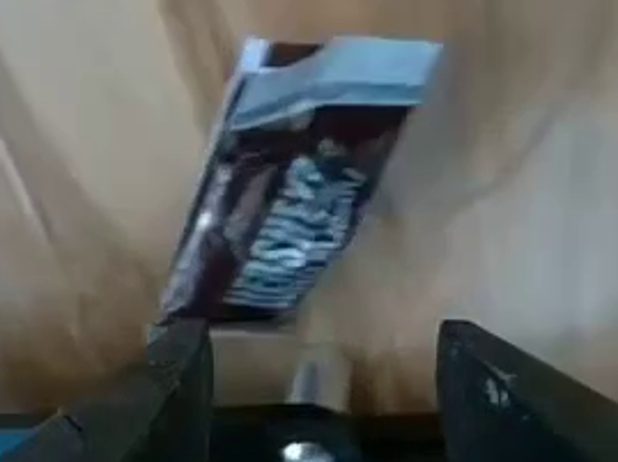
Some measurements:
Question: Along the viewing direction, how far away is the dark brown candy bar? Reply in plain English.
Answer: Around 0.125 m.

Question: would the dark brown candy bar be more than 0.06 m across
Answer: no

